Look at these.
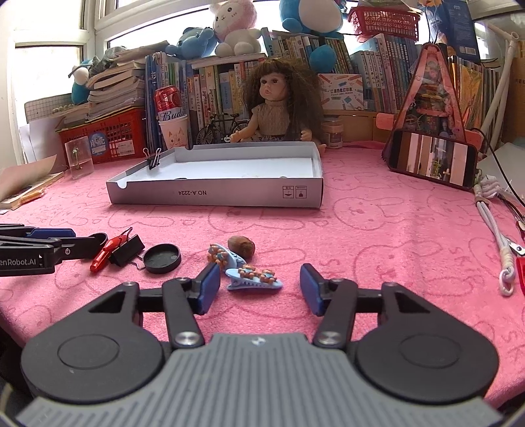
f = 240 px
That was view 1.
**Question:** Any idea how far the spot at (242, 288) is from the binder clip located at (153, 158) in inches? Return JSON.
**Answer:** {"result_in": 13.9}

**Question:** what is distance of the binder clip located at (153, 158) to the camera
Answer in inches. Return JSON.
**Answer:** {"result_in": 16.7}

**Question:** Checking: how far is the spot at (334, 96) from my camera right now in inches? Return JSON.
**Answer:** {"result_in": 21.7}

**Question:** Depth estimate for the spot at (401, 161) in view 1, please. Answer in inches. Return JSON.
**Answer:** {"result_in": 14.6}

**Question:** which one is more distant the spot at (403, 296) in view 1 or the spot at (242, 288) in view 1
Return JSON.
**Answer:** {"result": "spot at (242, 288) in view 1"}

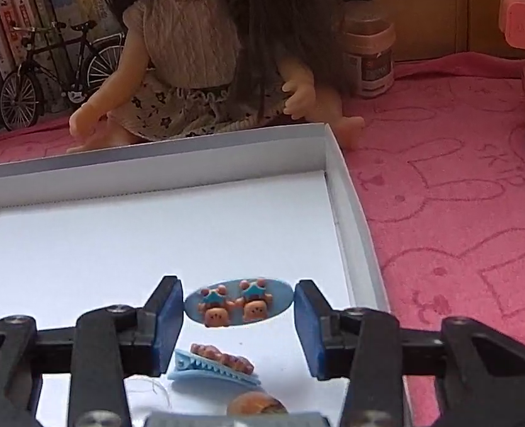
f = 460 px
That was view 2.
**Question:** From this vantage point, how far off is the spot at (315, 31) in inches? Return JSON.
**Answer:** {"result_in": 12.3}

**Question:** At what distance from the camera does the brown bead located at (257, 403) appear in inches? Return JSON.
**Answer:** {"result_in": 6.2}

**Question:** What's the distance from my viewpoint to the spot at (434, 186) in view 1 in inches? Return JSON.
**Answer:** {"result_in": 12.5}

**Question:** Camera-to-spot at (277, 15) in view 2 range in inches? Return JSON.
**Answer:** {"result_in": 11.8}

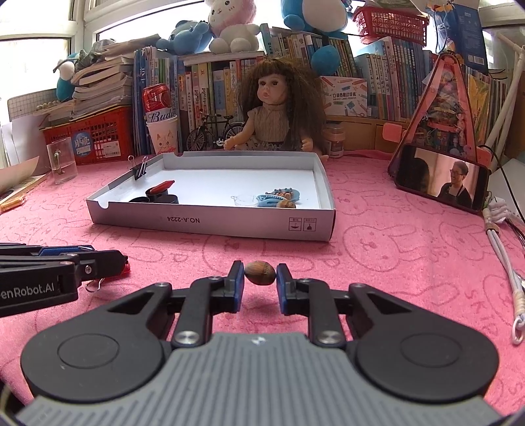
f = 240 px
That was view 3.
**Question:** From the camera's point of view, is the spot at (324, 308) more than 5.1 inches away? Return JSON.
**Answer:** {"result": false}

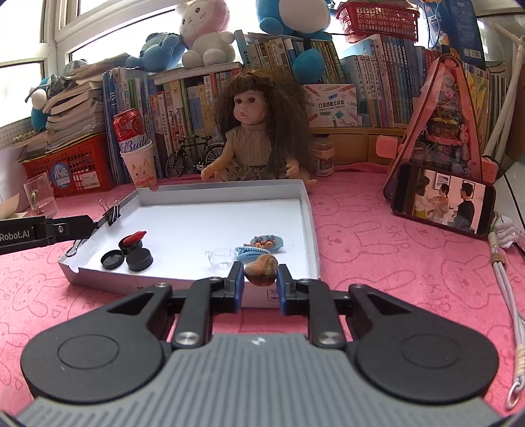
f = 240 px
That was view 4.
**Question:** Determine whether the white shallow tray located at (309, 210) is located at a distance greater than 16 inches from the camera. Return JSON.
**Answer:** {"result": false}

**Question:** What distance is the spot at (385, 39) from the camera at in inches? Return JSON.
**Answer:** {"result_in": 16.3}

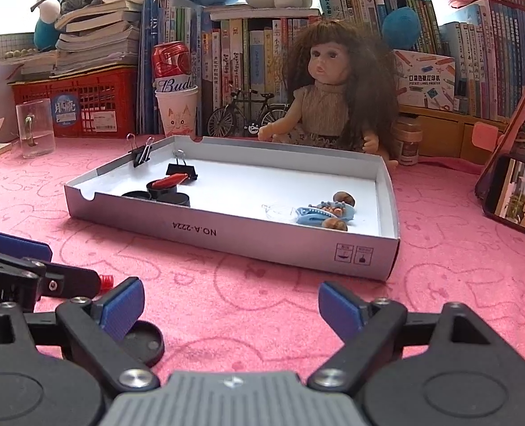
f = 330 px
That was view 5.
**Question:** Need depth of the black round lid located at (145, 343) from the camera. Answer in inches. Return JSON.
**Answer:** {"result_in": 6.6}

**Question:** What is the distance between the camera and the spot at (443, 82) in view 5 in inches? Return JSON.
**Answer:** {"result_in": 19.1}

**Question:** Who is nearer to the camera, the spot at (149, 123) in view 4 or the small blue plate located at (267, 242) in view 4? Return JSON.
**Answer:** {"result": "small blue plate located at (267, 242) in view 4"}

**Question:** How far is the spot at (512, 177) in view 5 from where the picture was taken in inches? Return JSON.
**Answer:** {"result_in": 12.4}

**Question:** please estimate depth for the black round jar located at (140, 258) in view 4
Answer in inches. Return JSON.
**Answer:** {"result_in": 10.3}

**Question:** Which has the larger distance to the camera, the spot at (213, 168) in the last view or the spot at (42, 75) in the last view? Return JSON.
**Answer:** {"result": "spot at (42, 75) in the last view"}

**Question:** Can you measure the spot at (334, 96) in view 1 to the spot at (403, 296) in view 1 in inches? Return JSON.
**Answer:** {"result_in": 23.2}

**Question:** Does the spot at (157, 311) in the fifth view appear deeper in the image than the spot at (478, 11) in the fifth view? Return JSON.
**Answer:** {"result": false}

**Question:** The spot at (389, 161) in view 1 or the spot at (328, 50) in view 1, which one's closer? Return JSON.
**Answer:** {"result": "spot at (389, 161) in view 1"}

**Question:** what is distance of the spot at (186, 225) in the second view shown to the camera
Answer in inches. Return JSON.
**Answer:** {"result_in": 10.6}

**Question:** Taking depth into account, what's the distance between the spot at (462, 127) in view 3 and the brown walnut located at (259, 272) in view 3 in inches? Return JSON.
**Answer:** {"result_in": 16.5}

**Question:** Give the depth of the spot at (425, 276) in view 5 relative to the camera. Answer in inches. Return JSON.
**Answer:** {"result_in": 9.3}

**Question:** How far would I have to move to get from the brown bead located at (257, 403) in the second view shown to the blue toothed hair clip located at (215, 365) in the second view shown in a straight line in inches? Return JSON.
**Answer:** {"result_in": 1.0}

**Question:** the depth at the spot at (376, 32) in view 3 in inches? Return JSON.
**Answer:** {"result_in": 18.1}

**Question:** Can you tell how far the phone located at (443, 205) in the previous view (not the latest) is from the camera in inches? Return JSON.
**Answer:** {"result_in": 11.0}

